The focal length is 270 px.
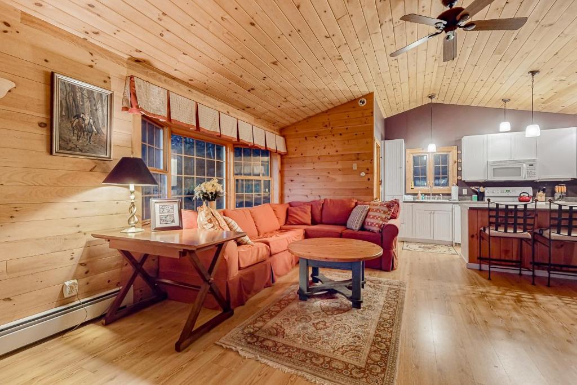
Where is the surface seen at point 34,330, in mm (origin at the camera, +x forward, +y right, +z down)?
(1920, -1840, 999)

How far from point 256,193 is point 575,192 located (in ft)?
19.4

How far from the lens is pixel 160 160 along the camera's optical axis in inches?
127

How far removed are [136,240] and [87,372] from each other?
84 centimetres

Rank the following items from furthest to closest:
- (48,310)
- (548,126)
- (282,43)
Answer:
1. (548,126)
2. (282,43)
3. (48,310)

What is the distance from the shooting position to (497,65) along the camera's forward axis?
3734 mm

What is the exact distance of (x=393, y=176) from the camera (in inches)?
234

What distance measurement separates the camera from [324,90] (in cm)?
431

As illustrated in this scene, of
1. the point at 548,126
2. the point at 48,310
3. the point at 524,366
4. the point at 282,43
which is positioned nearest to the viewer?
the point at 524,366

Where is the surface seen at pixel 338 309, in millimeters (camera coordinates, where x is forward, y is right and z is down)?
(2463, 468, 1082)

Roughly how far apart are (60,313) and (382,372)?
240 cm

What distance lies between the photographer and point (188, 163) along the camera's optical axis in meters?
3.69

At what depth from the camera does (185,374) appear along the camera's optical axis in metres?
1.60

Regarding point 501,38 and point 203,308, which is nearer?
point 203,308

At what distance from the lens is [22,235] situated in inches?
75.0

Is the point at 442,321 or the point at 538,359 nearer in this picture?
the point at 538,359

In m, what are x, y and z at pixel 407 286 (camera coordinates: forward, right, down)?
(3.05, 1.36, 1.08)

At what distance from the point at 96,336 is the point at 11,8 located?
95.4 inches

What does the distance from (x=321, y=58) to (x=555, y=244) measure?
3.70m

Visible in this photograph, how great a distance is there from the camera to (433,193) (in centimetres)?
589

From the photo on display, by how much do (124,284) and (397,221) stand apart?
11.8ft

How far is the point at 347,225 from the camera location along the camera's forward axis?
168 inches
